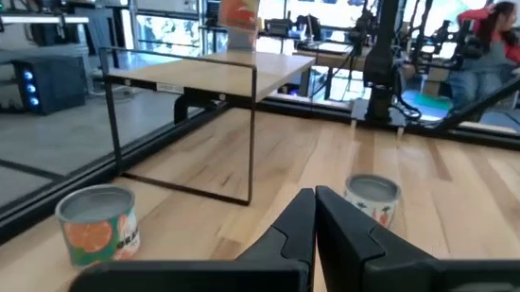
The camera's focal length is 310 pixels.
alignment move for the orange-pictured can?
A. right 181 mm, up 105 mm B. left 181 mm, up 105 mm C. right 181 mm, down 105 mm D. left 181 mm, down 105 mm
D
